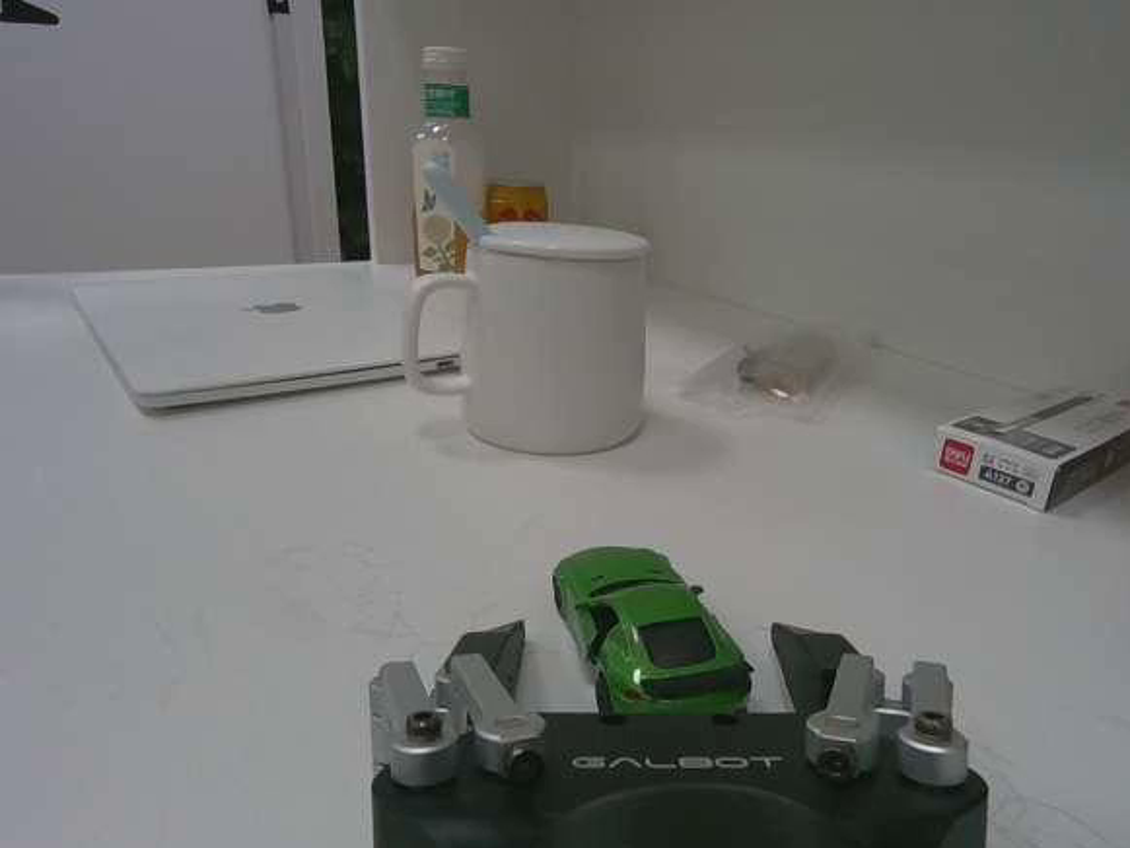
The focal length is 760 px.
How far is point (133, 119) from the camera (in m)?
1.86
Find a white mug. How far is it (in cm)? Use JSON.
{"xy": [551, 380], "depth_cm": 34.5}
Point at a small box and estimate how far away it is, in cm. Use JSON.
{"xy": [1047, 446], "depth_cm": 34.7}
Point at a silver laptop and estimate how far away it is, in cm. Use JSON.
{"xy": [187, 339], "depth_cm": 46.1}
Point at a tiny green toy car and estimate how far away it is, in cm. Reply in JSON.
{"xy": [658, 650], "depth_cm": 19.2}
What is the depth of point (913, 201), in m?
0.55
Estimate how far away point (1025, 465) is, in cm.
33.5
